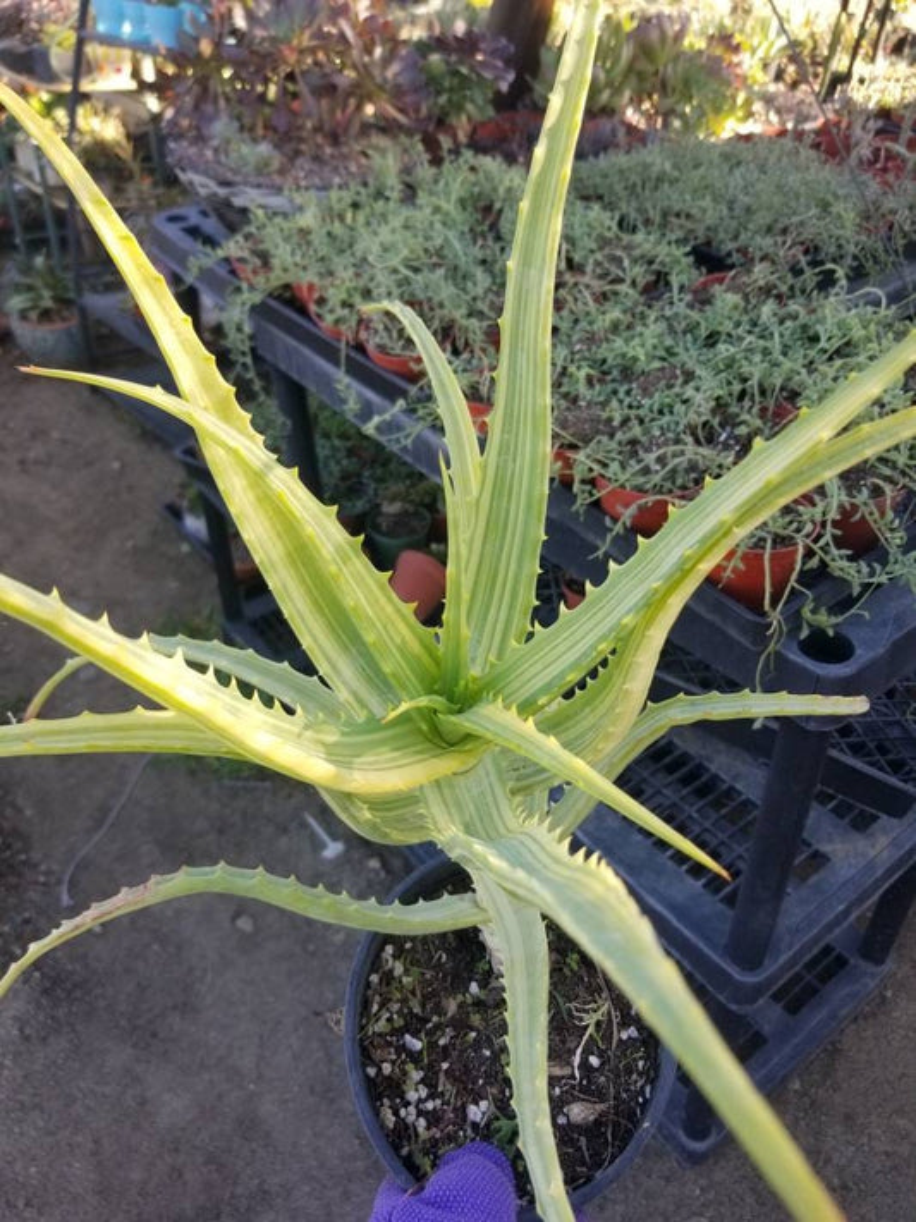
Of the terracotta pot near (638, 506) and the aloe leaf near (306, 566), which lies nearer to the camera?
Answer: aloe leaf
